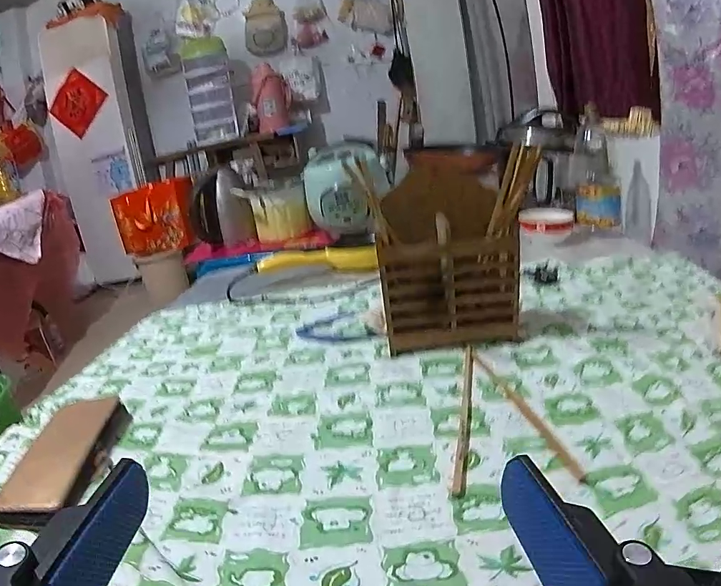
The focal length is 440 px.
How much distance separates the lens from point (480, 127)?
7.725ft

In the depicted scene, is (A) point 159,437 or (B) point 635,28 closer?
(A) point 159,437

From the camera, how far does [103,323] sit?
2.013m

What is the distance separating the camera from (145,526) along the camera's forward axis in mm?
240

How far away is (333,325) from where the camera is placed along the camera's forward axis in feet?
1.800

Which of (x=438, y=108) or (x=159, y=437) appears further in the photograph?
(x=438, y=108)

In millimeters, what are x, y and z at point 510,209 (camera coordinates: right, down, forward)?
(147, -84, 410)

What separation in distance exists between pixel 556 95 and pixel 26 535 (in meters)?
1.419

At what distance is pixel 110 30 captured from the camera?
188.4 cm

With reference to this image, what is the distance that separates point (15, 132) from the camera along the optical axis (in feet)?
6.875

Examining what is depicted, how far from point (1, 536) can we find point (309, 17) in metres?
2.679

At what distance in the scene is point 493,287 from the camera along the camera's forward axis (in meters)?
0.439

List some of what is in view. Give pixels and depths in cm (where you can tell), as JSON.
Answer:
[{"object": "blue cable", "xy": [335, 328]}, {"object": "slatted wooden utensil holder", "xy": [450, 304], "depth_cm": 44.2}, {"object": "flat brown case", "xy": [60, 460], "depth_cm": 27.9}]

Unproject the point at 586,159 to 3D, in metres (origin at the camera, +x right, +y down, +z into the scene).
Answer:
(0.508, -0.309, 0.865)

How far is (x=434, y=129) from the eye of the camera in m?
2.329

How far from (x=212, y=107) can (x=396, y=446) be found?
2.217 metres

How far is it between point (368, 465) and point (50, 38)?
290.6cm

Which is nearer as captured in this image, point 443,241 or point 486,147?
point 443,241
